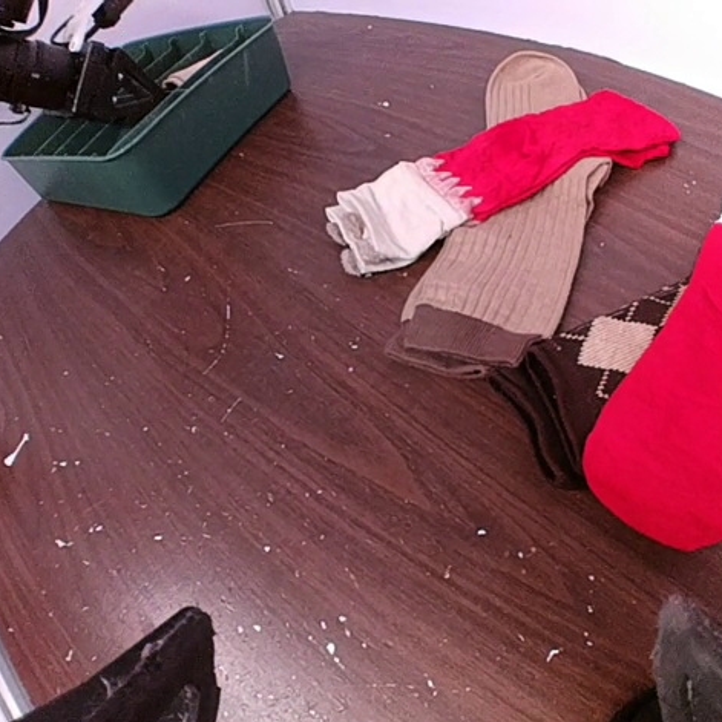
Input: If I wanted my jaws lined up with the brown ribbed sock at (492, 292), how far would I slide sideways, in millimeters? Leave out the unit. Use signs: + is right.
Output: 34
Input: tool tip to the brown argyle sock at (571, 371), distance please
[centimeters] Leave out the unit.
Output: 18.2
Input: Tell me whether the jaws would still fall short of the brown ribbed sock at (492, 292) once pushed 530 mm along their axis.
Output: No
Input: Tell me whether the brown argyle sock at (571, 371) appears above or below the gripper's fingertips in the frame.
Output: Above
